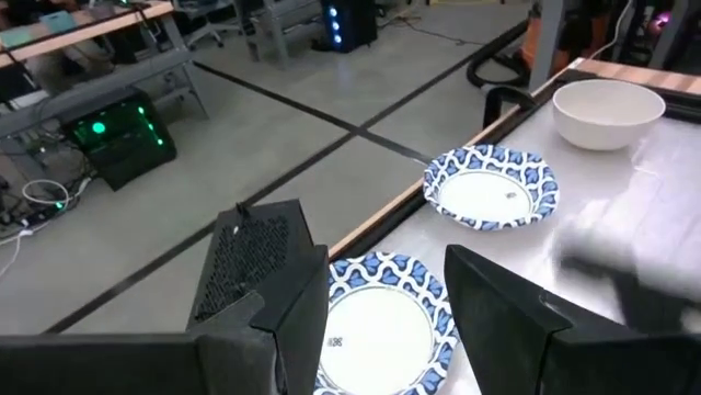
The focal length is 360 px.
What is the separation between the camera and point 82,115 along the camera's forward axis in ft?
6.23

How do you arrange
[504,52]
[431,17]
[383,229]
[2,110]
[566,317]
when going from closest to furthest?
[566,317]
[383,229]
[2,110]
[504,52]
[431,17]

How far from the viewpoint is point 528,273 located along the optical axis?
1.428ft

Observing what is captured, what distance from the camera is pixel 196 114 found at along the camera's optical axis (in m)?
2.80

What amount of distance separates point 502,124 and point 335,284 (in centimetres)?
45.1

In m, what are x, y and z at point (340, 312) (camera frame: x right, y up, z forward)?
(-0.017, -0.134, 0.427)

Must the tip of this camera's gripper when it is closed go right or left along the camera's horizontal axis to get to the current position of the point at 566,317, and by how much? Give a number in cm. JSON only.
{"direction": "right", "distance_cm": 2.8}

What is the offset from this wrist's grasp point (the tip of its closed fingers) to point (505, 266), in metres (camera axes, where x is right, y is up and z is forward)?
(0.182, -0.064, 0.339)

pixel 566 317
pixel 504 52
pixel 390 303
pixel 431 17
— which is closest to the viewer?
pixel 566 317

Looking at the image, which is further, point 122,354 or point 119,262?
point 119,262

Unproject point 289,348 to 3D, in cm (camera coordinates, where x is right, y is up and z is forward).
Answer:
(-1.2, -2.8, 6.7)

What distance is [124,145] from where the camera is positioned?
82.20 inches

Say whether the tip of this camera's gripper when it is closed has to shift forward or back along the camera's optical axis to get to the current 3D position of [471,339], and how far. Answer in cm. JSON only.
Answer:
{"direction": "back", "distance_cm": 2.2}

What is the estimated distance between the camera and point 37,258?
5.754ft

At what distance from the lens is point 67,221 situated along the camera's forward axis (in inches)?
76.96

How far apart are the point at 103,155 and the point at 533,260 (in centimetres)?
232.2

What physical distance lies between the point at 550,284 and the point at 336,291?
25.5cm

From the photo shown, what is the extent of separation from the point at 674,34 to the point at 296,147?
2.01 m

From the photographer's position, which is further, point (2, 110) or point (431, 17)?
point (431, 17)

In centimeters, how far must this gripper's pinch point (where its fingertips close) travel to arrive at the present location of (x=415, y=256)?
38.3

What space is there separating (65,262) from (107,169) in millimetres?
602

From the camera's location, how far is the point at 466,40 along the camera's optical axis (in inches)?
126.03

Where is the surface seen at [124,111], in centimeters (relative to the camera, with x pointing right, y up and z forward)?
(-133.5, 51.7, 203.9)

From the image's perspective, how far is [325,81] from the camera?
9.865 feet

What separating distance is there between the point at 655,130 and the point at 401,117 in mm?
1853

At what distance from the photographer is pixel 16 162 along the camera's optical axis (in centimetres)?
200.8
